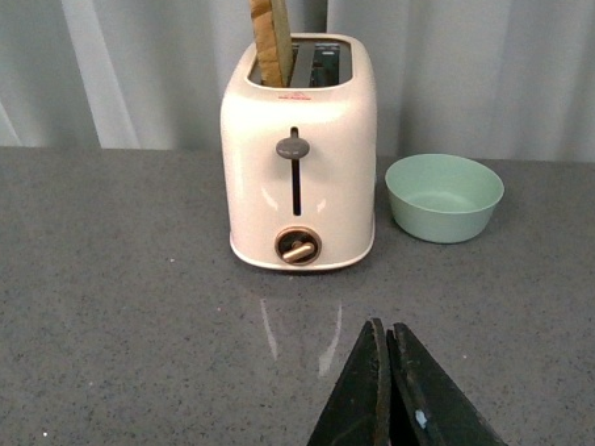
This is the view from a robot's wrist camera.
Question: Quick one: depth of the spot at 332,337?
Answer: 41.6 centimetres

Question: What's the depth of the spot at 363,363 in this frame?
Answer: 8.3 centimetres

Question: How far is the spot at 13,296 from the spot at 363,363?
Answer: 47.0 centimetres

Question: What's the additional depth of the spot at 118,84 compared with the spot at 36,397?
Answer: 26.9 centimetres

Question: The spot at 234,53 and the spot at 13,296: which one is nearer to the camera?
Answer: the spot at 13,296

